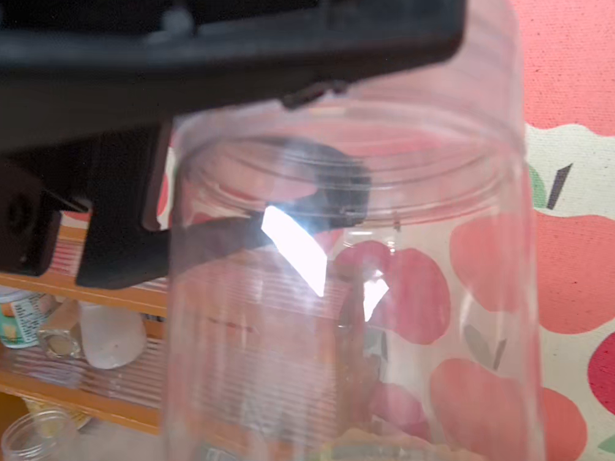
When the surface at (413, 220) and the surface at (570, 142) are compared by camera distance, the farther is the surface at (570, 142).
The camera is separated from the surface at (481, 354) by 2.4 inches.
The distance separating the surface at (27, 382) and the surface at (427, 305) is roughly 21.3 inches.
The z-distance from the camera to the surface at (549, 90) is 15.5 inches.
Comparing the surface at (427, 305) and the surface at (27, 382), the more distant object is the surface at (27, 382).
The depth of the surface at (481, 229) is 2.6 inches.
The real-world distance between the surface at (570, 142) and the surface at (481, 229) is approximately 16.2 inches.
